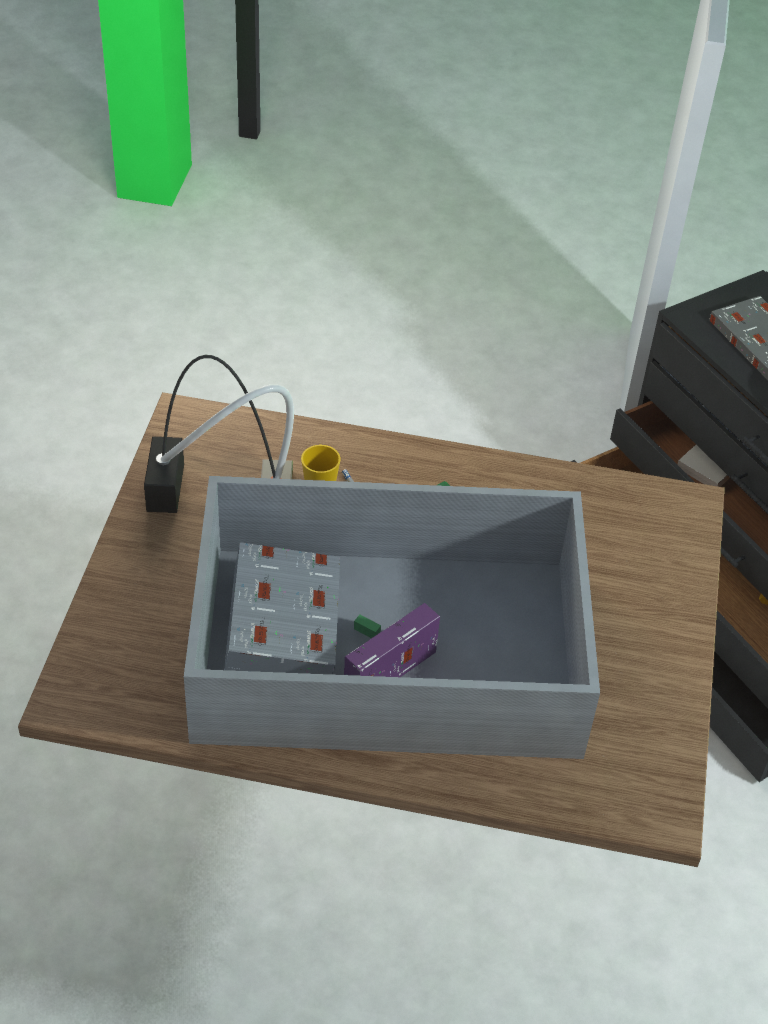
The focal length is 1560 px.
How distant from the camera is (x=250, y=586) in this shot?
8.078ft

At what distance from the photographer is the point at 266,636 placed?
2.402m

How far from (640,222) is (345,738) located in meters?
2.591

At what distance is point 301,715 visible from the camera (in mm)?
2297

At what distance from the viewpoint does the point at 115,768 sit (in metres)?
3.171

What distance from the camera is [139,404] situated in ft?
12.779

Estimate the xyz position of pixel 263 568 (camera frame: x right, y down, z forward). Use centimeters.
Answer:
(-19.3, 9.1, 249.2)

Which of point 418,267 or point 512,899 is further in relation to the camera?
point 418,267

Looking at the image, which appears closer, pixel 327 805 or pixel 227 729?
pixel 227 729

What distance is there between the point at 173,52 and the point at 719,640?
2.182 metres

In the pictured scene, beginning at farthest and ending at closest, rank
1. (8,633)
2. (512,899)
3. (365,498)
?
1. (8,633)
2. (512,899)
3. (365,498)

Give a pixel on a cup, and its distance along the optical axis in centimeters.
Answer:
[320, 463], 270.3 centimeters

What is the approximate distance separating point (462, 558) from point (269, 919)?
2.791 ft

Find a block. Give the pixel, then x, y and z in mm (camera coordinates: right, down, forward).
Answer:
[367,626], at (-26, 184, 2493)

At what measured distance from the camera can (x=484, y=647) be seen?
8.210ft

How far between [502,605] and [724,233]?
90.04 inches

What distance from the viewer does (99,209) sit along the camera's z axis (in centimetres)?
442.7

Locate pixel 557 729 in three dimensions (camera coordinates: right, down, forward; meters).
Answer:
(0.258, 0.323, 2.313)

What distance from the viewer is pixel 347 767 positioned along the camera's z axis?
7.677 ft
